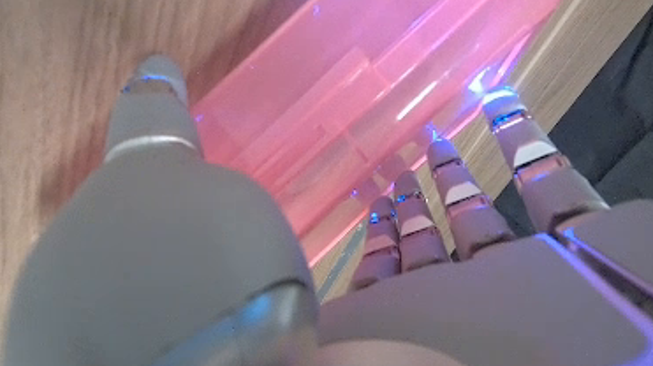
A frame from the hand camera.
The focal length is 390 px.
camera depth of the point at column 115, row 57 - 0.130 meters.
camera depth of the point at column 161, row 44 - 0.135 meters.
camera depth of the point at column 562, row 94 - 0.354 meters.
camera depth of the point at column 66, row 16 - 0.115 meters.
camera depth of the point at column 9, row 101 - 0.121 meters.
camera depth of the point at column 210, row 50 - 0.146 meters.
